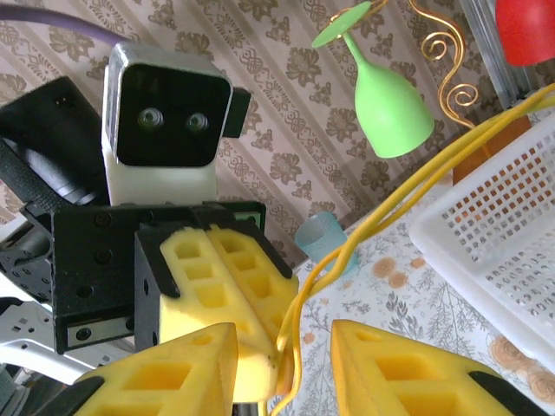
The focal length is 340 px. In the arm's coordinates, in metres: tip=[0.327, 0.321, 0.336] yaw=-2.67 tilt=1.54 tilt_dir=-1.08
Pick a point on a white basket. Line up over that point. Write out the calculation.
White basket: at (486, 236)
Where the gripper would land: (291, 343)
Error right in the image ≈ 0.125 m
Error up in the image ≈ 0.284 m
Image right, in the arm's axes = (cos(yaw), sin(yaw)) = (cos(-2.67), sin(-2.67)) = (-0.891, -0.454)
Image up, in the arm's axes = (-sin(yaw), cos(yaw)) = (0.454, -0.891)
Move = error right × image right + error up × image up = 0.125 × (-0.891, -0.454) + 0.284 × (0.454, -0.891) = (0.018, -0.310) m
Goal = tip + move = (0.327, 0.321) + (0.018, -0.310) = (0.345, 0.011) m
Distance to move = √(0.018² + (-0.310)²) = 0.311 m
Lined up before moving (within 0.02 m)? 0.311 ≥ 0.02, so no
